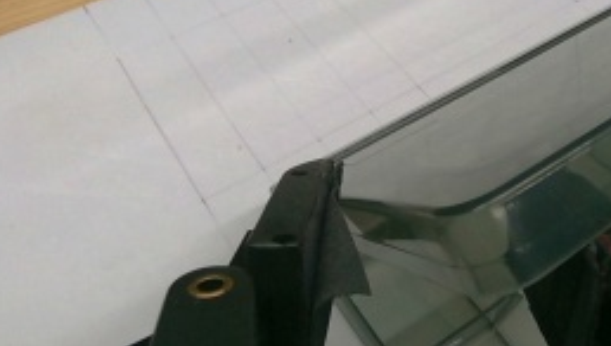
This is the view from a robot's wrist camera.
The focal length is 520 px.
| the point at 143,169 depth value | 249 mm. |
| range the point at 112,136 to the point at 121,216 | 45 mm. |
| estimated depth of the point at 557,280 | 84 mm. |
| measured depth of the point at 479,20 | 286 mm. |
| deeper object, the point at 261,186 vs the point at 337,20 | The point at 337,20. |
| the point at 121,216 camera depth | 236 mm. |
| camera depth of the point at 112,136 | 260 mm. |
